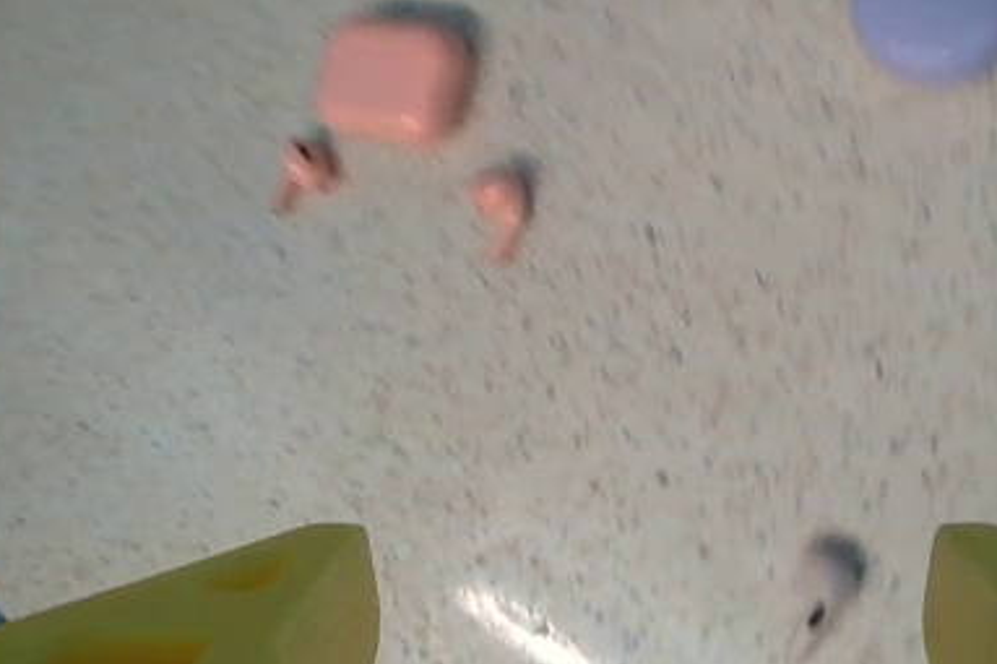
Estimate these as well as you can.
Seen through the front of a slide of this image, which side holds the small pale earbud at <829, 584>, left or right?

Right.

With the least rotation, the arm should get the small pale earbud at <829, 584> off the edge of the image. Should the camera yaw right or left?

Left.

